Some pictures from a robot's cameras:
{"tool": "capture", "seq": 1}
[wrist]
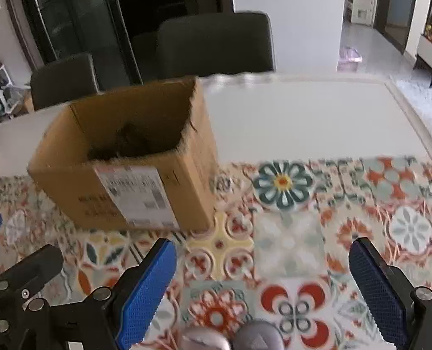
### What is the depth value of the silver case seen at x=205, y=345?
It's about 233 millimetres away.

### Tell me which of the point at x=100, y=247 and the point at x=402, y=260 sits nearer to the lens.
It's the point at x=402, y=260.

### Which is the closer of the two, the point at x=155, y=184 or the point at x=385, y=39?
The point at x=155, y=184, by the look of it.

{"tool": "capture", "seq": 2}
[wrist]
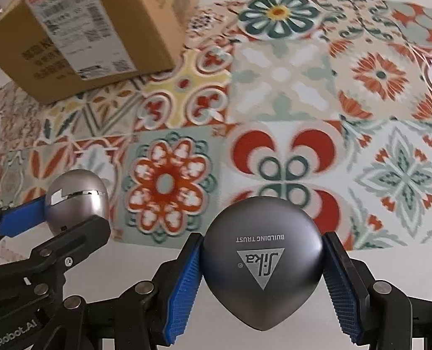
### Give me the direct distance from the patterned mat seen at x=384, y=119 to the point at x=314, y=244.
Somewhere around 139 millimetres.

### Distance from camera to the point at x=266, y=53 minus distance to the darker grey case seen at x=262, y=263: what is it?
127 millimetres, approximately.

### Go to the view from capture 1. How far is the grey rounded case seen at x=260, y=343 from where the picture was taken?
Somewhere near 225 millimetres.

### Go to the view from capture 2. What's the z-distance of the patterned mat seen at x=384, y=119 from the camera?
Close to 169 millimetres.

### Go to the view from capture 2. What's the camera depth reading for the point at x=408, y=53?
The camera is 182 millimetres from the point at x=408, y=53.

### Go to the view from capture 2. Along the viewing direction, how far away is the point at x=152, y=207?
It's about 201 millimetres away.

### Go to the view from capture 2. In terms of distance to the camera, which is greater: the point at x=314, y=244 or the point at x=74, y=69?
The point at x=74, y=69 lies farther out.

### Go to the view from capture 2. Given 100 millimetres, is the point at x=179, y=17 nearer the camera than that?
No

